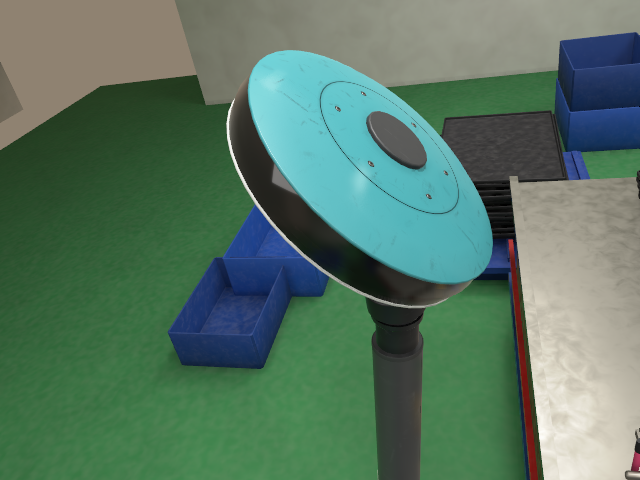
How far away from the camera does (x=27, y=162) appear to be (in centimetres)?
644.8

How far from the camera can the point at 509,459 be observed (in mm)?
2291

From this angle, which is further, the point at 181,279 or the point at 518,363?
the point at 181,279

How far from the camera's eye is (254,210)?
12.782ft

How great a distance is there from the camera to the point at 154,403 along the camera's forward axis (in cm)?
290.7

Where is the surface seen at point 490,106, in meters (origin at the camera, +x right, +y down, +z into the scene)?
(1.671, -1.308, 5.415)

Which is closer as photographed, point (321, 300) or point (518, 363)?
point (518, 363)

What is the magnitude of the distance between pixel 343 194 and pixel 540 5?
615.1 cm

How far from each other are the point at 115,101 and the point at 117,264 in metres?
4.637

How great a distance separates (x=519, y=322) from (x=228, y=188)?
3247 mm

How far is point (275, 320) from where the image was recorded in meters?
3.165

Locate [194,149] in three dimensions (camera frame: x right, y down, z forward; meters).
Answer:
(-1.329, -0.959, 5.854)

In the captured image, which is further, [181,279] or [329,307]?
[181,279]

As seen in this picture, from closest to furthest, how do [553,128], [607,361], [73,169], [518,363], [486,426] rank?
[607,361] < [518,363] < [486,426] < [553,128] < [73,169]

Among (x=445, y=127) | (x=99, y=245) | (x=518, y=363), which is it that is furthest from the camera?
(x=99, y=245)

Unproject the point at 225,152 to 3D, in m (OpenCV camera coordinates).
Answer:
(-0.963, -0.892, 5.631)

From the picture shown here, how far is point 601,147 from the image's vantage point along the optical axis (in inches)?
168.42

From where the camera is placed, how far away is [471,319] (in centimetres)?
301.1

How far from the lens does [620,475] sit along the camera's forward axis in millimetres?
1320

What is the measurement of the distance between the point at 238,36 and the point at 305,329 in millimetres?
4469

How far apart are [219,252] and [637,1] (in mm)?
4731

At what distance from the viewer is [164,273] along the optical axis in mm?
3940

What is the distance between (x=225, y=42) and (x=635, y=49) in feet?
14.080
